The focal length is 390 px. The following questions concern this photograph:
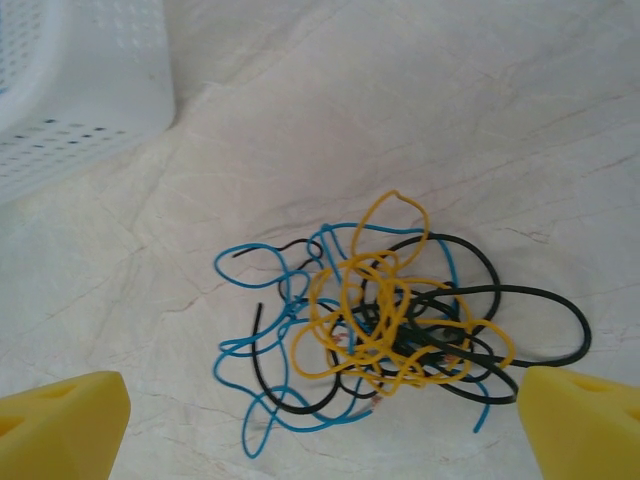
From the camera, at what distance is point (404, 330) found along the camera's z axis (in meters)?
0.16

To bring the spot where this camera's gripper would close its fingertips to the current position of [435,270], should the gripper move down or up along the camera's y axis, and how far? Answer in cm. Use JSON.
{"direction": "up", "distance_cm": 2.2}

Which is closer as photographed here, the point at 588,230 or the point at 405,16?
the point at 588,230

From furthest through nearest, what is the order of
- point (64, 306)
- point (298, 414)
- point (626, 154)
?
1. point (64, 306)
2. point (298, 414)
3. point (626, 154)

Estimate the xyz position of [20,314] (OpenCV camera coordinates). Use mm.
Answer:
(-223, 55, 294)

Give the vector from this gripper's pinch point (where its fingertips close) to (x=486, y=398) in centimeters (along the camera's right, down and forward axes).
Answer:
(7.0, 3.0, 6.9)

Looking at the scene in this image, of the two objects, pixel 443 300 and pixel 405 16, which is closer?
pixel 443 300

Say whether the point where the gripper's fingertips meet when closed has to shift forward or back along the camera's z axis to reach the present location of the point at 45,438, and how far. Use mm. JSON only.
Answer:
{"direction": "back", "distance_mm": 25}

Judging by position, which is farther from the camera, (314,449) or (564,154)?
(314,449)

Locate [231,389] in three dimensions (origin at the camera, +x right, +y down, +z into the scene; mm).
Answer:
(-46, 82, 217)

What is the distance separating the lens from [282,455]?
0.20 metres

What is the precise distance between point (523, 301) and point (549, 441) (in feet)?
0.31

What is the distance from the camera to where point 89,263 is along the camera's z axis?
27.1cm

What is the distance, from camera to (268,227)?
219mm

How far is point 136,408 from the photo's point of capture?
0.24m

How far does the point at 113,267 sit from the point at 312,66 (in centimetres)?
18.2

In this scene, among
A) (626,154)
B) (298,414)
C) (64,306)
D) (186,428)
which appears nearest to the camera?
(626,154)

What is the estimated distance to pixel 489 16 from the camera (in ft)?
0.60

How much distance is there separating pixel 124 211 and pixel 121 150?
0.04 metres

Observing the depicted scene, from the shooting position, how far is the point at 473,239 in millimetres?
177

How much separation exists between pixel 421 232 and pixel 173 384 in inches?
6.62

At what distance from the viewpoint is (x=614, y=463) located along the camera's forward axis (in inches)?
2.56

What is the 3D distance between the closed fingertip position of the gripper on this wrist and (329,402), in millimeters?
111

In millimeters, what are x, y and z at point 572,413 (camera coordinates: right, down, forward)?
(49, 33, 75)

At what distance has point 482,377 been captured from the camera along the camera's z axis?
0.541 ft

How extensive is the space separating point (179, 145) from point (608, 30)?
22.9cm

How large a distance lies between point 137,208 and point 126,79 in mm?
92
